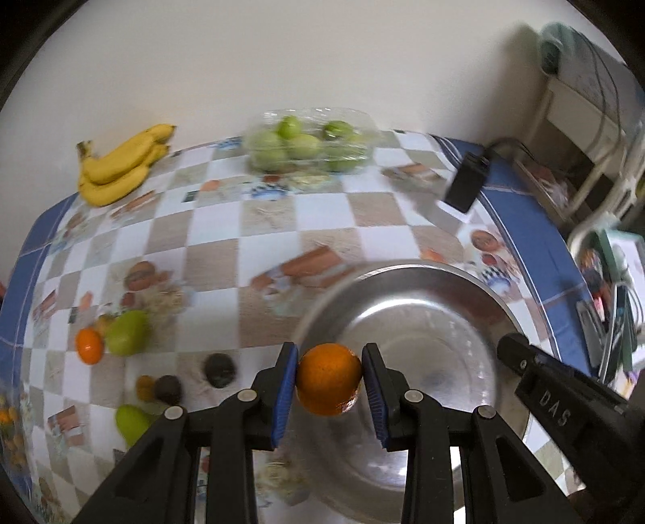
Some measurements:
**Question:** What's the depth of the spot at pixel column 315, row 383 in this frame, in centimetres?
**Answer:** The camera sees the spot at pixel column 315, row 383 at a depth of 10.6 cm.

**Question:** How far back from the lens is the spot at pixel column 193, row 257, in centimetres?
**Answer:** The distance from the camera to the spot at pixel column 193, row 257 is 24.7 cm.

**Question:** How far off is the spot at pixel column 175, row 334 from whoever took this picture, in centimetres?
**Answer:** The distance from the camera to the spot at pixel column 175, row 334 is 20.6 cm.

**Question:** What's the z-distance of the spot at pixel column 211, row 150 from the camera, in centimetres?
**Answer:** Seen from the camera, the spot at pixel column 211, row 150 lies at a depth of 35.9 cm.

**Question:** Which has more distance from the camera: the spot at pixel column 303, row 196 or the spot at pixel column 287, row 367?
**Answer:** Of the spot at pixel column 287, row 367 and the spot at pixel column 303, row 196, the more remote from the camera is the spot at pixel column 303, row 196.

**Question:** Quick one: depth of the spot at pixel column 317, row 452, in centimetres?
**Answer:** The estimated depth of the spot at pixel column 317, row 452 from the camera is 15.4 cm.

